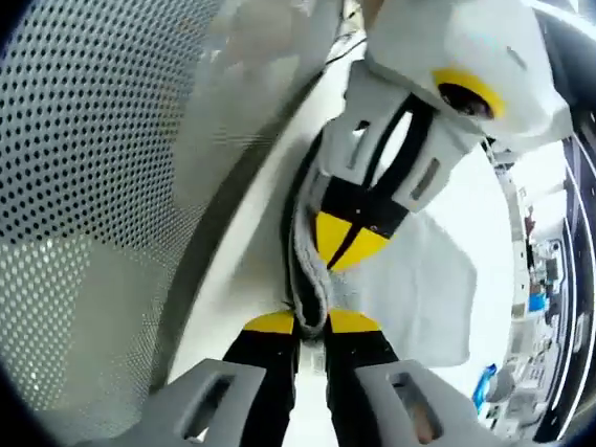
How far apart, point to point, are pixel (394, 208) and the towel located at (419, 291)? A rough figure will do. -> 14 cm
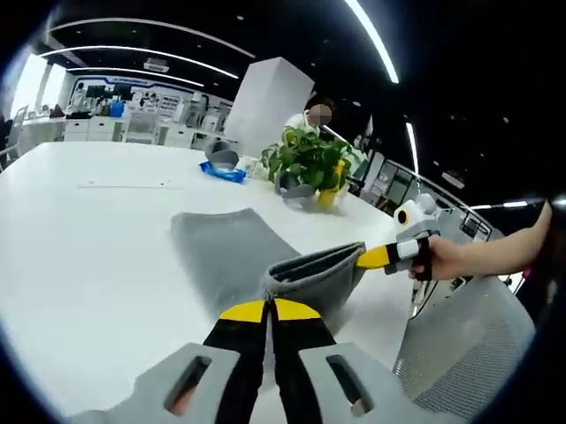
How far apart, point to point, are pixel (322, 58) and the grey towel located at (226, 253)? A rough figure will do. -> 361 cm
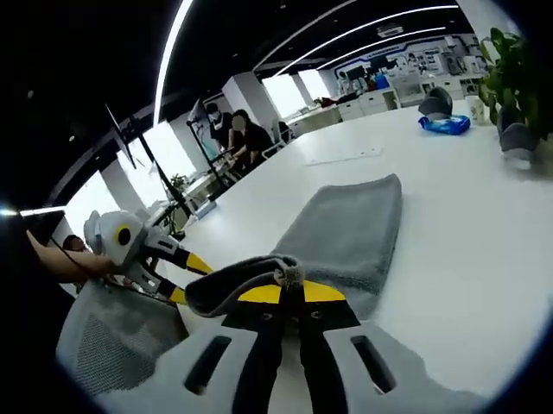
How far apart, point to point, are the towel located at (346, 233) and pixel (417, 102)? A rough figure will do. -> 257 cm
